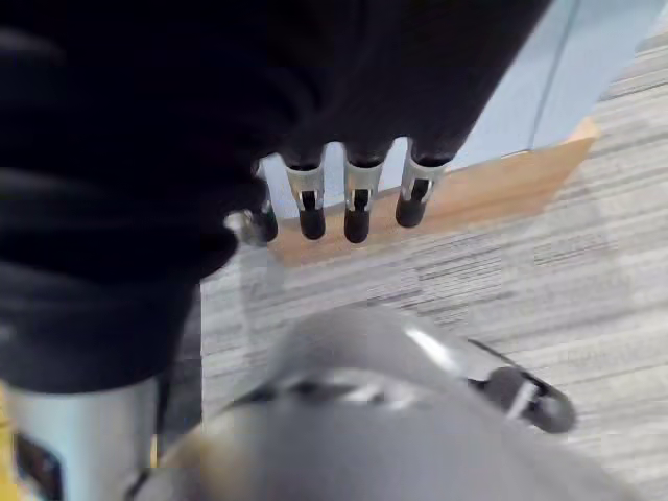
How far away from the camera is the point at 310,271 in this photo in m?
0.66

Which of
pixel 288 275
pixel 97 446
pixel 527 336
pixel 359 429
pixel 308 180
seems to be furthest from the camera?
pixel 288 275

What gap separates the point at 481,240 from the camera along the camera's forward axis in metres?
0.59

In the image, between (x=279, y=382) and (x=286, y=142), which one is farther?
(x=279, y=382)

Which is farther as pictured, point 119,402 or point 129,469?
point 129,469

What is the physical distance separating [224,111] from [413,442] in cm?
11.4

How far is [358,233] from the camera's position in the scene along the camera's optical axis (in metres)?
0.23

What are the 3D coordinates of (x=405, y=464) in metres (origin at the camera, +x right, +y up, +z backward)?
(0.028, -0.063, -0.105)

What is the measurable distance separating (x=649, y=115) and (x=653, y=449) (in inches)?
21.75

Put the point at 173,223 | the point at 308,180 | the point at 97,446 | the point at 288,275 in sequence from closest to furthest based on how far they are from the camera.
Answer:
the point at 173,223, the point at 97,446, the point at 308,180, the point at 288,275

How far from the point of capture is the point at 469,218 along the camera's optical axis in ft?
1.93

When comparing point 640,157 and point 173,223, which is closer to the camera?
point 173,223

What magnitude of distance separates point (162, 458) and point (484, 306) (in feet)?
1.82

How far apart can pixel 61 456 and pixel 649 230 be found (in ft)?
2.45

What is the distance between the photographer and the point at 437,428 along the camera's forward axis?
0.12 metres

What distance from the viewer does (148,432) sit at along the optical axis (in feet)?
0.29

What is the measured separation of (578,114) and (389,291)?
35.9 centimetres

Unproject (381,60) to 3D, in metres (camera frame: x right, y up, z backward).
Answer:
(0.014, 0.045, -0.071)

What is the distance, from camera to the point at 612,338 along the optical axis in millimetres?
493

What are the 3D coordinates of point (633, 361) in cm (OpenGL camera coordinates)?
(46.0, -13.7, -47.7)

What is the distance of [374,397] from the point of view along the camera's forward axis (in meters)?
0.13

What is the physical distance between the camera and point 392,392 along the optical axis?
133 mm
